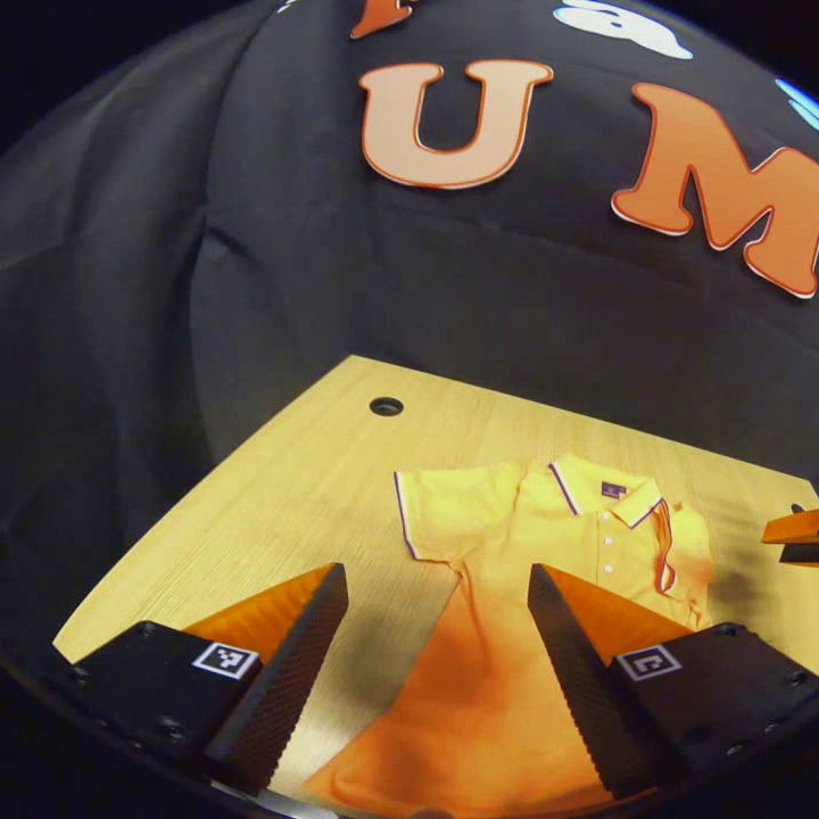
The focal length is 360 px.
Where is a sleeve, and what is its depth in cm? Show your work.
Position in the image: (455, 502)
Edges: (400, 519), (512, 510)
Span in pixels = sqrt((512 - 400)^2 + (519 - 510)^2) = 112 px
Actual span: about 13.2 cm
Distance from the camera = focal length * actual span / span in pixels = 360 * 13.2 / 112 = 42.4 cm
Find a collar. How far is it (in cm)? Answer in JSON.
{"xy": [581, 476], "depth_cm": 47.3}
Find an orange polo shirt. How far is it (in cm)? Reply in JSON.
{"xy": [486, 684], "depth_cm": 22.7}
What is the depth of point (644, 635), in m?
0.079
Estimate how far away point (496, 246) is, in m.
0.511
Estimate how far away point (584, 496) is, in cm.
44.2
